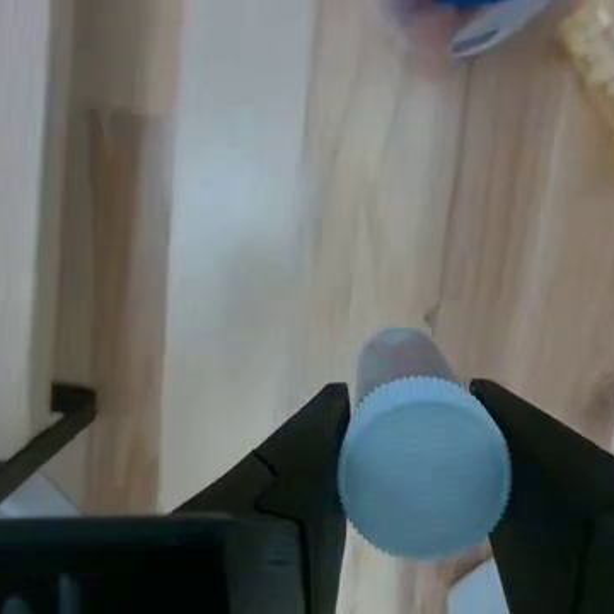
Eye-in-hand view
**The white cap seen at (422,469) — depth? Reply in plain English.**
In this image, the depth of the white cap seen at (422,469) is roughly 3.0 in.

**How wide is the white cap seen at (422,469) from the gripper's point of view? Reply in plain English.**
The true width of the white cap seen at (422,469) is 0.9 in.

